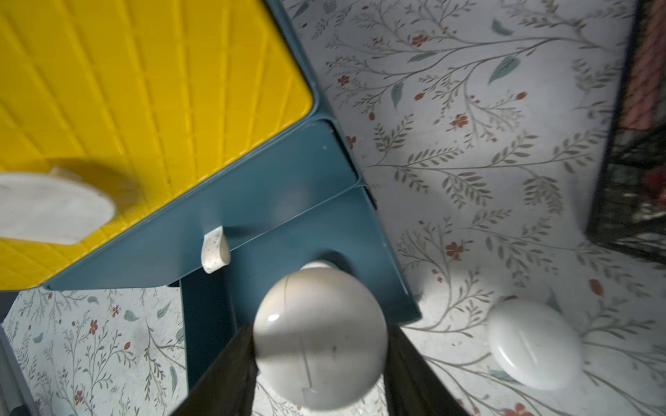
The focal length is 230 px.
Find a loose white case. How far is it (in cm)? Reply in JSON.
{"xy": [533, 342], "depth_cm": 14.5}
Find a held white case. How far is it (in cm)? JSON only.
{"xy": [319, 345], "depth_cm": 7.6}
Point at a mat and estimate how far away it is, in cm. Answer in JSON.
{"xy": [469, 162], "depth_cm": 20.7}
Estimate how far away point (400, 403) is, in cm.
7.5
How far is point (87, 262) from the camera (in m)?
0.12
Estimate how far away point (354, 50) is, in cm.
28.9
